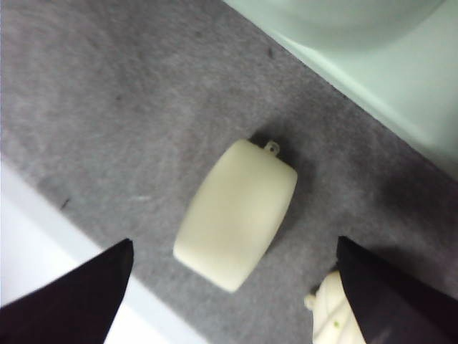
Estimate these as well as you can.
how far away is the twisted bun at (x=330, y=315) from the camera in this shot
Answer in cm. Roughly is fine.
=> 14
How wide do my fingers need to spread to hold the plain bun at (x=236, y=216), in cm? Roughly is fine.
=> 4
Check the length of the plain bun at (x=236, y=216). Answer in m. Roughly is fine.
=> 0.07
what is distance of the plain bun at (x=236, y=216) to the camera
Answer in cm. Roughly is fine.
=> 13
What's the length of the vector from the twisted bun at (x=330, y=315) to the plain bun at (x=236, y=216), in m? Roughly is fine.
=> 0.06
